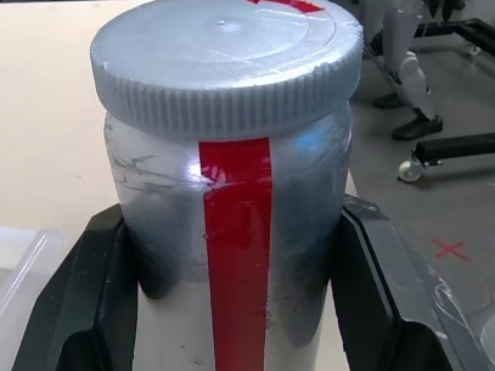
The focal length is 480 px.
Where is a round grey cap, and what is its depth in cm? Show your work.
Pixel: (232, 63)
Edge pixels: (93, 63), (360, 63)
Size in pixels = 360 - 93 = 267 px
Real size ~ 4.6 cm
Depth = focal length * real size / size in pixels = 480 * 4.6 / 267 = 8.3 cm
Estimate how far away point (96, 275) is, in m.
0.090
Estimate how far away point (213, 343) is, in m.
0.106
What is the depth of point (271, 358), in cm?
11.0
